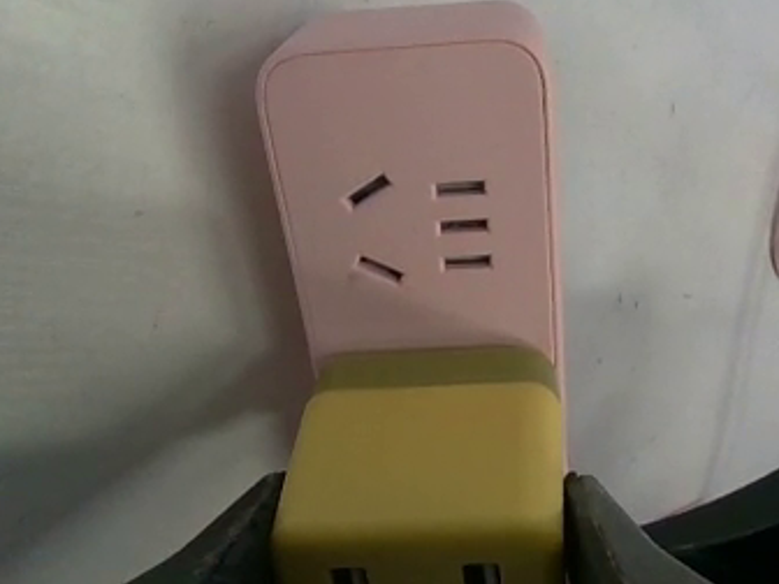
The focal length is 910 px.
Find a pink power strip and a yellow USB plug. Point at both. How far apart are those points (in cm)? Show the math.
Pink power strip: pixel (413, 214), depth ~ 13.9 cm
Yellow USB plug: pixel (418, 504), depth ~ 12.4 cm
Gap in the image plane ~ 4.2 cm
Depth gap = 13.9 - 12.4 = 1.5 cm
Distance = sqrt(gap in the image plane**2 + depth gap**2) = sqrt(4.2**2 + 1.5**2) = 4.5 cm
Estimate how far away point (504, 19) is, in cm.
13.2
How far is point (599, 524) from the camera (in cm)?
11.6
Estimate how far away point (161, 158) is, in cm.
13.9
